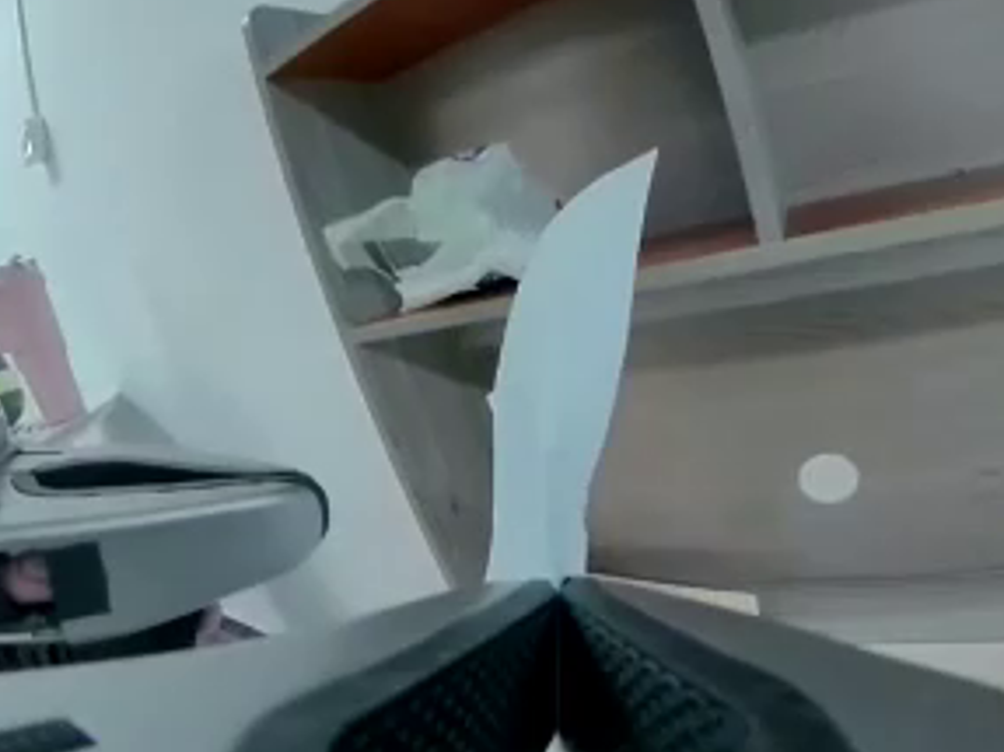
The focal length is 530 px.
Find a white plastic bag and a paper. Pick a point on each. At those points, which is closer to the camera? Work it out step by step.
White plastic bag: pixel (474, 222), depth ≈ 31.1 cm
Paper: pixel (557, 358), depth ≈ 13.2 cm
Comparison: 13.2 < 31.1
Answer: paper
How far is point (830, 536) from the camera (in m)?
0.423
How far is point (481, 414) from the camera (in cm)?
50.9
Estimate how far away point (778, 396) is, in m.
0.404
